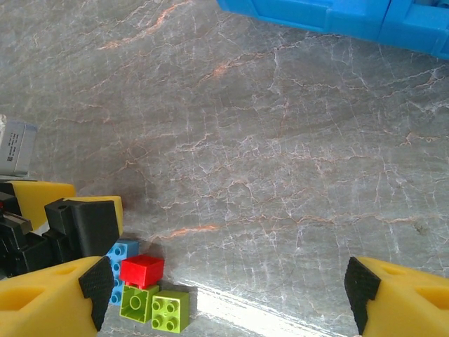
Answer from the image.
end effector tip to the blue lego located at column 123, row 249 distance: 0.230 metres
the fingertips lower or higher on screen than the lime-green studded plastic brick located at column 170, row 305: Higher
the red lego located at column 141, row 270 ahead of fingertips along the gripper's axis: 0.126 metres
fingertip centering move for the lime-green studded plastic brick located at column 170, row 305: Left by 0.055 metres and down by 0.162 metres
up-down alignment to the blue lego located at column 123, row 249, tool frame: Down by 0.133 metres
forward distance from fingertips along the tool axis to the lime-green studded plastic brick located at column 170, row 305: 0.109 metres
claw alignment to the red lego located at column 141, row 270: Left by 0.084 metres and down by 0.135 metres
